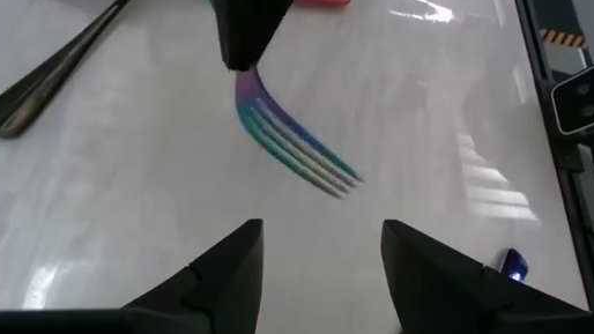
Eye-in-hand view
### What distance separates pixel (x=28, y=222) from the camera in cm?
About 17.0 cm.

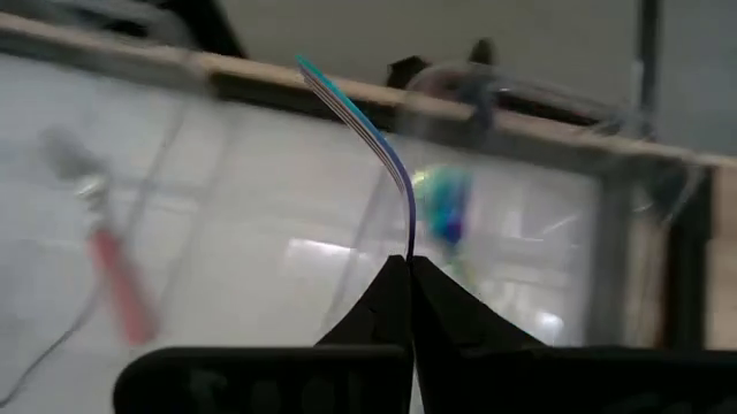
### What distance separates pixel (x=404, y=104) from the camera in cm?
About 32.0 cm.

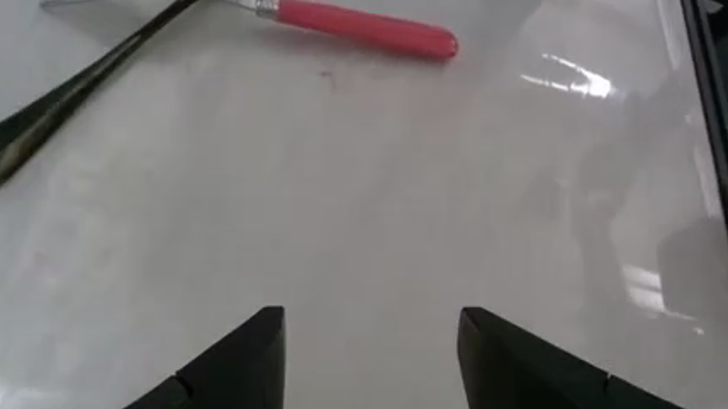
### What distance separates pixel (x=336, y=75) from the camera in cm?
About 27.3 cm.

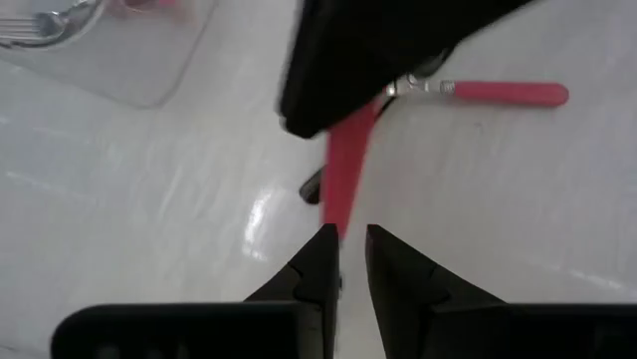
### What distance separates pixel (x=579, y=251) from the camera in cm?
About 27.3 cm.

